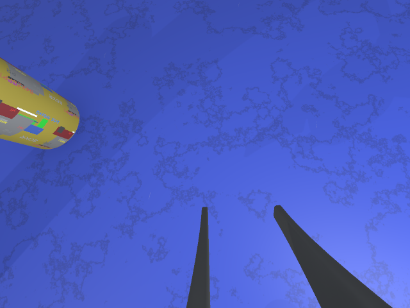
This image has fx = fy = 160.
the can horizontal offset from tool tip (centimeters; count right as positive):
-20.6
gripper approach distance the can (centimeters):
5.4
